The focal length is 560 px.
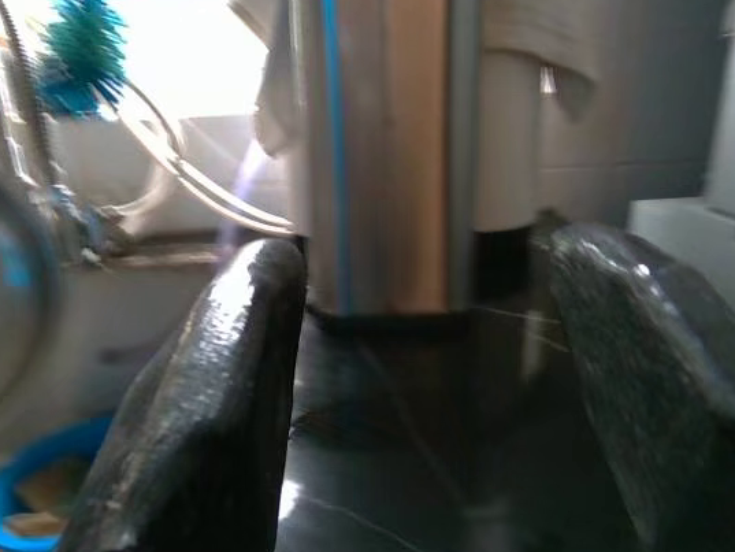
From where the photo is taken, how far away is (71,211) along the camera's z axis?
0.357 m

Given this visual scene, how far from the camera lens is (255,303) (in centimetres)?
6.9

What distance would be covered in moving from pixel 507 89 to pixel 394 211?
0.484ft

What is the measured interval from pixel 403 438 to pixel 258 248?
0.584 ft

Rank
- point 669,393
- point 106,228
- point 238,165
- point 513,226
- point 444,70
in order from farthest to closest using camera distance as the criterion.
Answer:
point 238,165
point 513,226
point 106,228
point 444,70
point 669,393

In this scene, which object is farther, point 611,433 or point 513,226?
point 513,226

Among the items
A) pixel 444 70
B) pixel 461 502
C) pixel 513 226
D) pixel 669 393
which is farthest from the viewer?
pixel 513 226

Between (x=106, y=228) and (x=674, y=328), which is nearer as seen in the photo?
(x=674, y=328)

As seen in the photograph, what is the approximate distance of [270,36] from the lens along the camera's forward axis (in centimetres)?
37.8

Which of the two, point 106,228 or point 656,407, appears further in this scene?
point 106,228

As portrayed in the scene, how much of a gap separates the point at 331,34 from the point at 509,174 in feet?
0.629

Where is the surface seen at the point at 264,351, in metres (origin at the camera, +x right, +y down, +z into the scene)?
(-0.012, 0.009, 0.065)

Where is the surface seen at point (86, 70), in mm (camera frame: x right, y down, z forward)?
(-186, -136, 351)

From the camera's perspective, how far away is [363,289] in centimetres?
33.8

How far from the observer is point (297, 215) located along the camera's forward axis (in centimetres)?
42.6

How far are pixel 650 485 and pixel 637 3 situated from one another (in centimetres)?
57.8

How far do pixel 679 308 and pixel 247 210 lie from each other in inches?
18.52

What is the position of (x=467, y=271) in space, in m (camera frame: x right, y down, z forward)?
(0.062, -0.003, 0.343)

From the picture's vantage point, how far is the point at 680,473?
63mm

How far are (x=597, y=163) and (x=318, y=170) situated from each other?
0.362 meters

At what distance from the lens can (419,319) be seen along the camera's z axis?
344 mm

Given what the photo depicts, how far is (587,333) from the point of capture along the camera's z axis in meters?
0.083

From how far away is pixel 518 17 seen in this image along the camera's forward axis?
0.372 m
